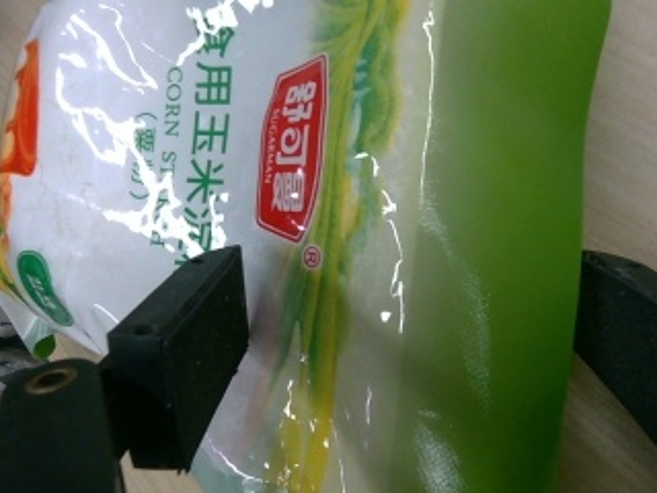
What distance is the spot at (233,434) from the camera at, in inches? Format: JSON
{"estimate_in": 3.9}
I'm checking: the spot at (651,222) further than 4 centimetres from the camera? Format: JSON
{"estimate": true}
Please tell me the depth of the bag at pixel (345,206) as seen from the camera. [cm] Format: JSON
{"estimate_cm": 8.8}
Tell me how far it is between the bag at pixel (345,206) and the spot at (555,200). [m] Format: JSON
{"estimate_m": 0.038}
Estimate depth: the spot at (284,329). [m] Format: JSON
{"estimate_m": 0.093}
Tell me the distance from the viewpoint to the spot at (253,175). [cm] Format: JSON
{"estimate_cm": 10.7}
